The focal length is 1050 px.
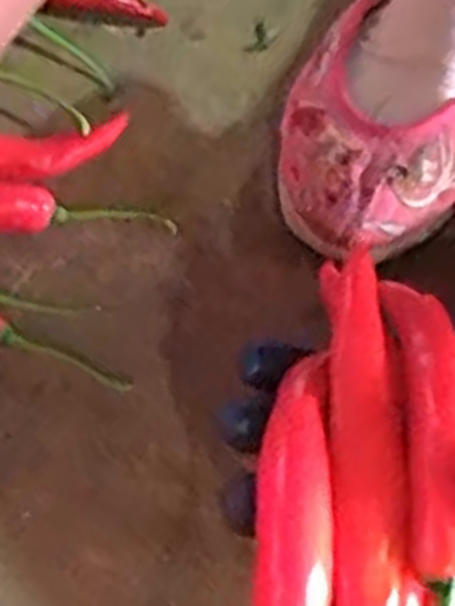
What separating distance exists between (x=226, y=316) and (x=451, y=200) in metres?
0.113

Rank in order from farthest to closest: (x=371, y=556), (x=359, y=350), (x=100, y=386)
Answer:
1. (x=100, y=386)
2. (x=359, y=350)
3. (x=371, y=556)

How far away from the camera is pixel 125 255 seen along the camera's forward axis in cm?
47.8

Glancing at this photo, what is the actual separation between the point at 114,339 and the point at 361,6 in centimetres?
19.5

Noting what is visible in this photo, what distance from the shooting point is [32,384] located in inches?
17.53

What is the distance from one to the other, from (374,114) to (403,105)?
1.3 cm

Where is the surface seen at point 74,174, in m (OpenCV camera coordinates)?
(-0.071, -0.060, 0.492)

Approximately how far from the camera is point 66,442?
431 mm

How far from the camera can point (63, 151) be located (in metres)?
0.489

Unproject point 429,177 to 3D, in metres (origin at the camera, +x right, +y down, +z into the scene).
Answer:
(0.088, -0.055, 0.461)

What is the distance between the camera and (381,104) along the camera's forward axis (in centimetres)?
47.0

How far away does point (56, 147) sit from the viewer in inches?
19.37

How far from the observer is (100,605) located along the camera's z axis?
0.400m

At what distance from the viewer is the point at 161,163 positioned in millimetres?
503

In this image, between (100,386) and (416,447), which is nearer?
(416,447)

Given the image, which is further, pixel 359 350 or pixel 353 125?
pixel 353 125

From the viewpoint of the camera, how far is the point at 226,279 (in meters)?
0.471

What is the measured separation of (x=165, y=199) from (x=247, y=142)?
0.171 feet

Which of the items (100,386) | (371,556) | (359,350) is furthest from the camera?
(100,386)

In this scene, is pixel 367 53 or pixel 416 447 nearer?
pixel 416 447

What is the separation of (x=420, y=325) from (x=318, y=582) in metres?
0.094

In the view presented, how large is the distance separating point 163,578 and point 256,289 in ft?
0.447

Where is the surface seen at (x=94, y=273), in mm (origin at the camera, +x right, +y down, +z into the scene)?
(-60, -13, 473)
